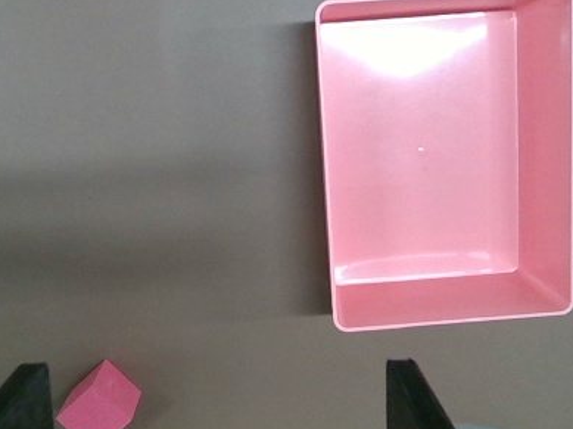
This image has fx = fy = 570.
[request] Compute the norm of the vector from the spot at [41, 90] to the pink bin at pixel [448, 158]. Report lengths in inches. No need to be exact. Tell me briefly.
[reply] 18 inches or so.
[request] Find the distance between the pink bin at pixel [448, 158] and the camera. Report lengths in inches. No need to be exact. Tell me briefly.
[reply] 26 inches from the camera.
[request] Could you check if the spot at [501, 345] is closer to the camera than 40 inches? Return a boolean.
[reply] true
